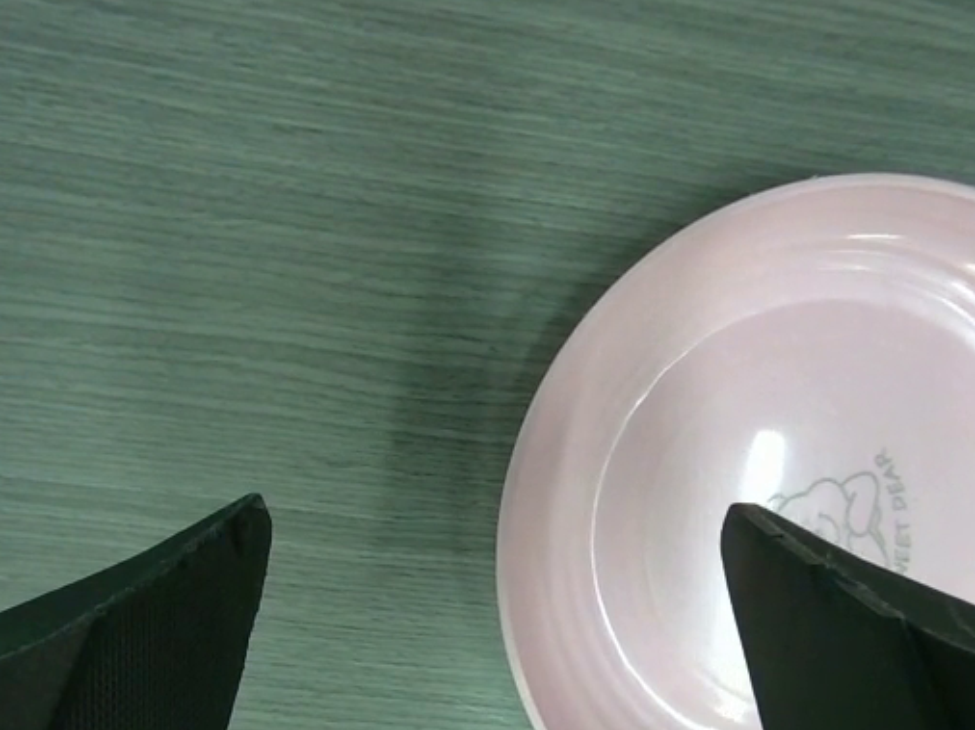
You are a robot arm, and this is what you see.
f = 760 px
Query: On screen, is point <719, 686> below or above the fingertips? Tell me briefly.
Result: Point <719, 686> appears below the fingertips in the frame.
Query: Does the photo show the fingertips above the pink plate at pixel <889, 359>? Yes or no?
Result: No.
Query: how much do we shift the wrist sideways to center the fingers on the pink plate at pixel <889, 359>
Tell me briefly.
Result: It comes to 107 millimetres right.
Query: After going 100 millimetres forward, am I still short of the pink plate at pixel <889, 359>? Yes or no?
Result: No
